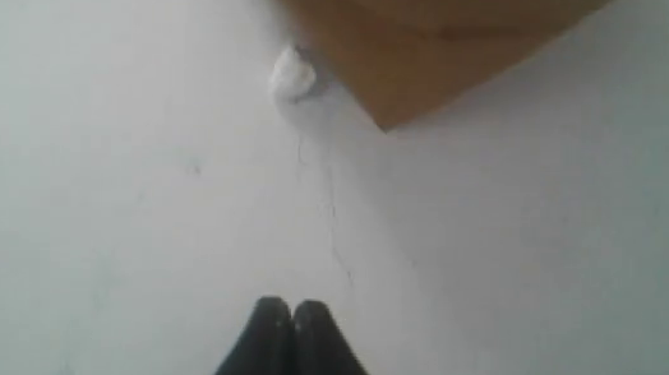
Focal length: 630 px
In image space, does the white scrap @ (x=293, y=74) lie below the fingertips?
No
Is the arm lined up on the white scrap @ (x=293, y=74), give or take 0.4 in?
No
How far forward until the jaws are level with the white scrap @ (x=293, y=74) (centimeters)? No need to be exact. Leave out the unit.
19
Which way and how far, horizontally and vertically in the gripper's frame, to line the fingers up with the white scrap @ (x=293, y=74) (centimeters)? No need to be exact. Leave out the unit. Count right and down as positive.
1, -2
